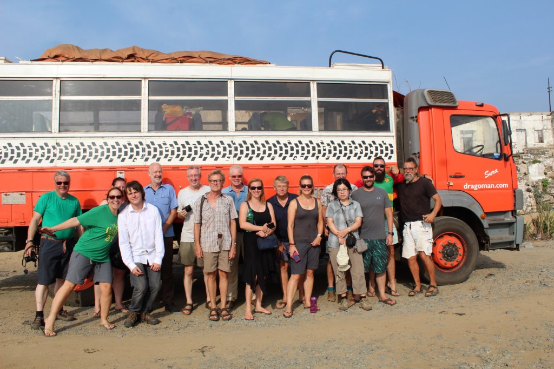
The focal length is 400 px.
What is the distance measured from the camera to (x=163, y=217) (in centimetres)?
559

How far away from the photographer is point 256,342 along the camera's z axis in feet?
14.9

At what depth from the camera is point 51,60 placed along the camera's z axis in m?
6.17

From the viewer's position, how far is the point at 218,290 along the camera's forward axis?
23.7 feet

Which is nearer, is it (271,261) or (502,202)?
(271,261)

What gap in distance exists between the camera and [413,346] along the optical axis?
435 cm

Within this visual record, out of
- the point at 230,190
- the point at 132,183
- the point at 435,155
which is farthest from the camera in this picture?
the point at 435,155

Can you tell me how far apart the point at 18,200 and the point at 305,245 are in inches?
164

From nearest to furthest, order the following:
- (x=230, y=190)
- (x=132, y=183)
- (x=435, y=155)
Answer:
(x=132, y=183), (x=230, y=190), (x=435, y=155)

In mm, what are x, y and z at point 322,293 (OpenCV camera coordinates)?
(760, 1807, 6699)

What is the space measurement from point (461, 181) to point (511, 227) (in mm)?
1287

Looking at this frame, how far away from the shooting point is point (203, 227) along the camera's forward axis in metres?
5.30

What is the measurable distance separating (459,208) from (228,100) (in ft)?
14.4

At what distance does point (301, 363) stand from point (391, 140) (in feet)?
13.5

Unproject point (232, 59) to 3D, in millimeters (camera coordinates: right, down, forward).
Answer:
(-722, -2022, 6523)

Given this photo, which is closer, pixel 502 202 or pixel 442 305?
pixel 442 305

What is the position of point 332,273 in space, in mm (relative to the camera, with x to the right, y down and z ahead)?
(858, 1367, 6176)

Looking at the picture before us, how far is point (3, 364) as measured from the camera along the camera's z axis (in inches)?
159

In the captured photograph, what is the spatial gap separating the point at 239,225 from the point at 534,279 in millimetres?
5289

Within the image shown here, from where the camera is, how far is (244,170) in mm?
6258

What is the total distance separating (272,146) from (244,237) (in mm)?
1624

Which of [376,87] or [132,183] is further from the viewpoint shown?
[376,87]

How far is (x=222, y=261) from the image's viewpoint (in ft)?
17.5
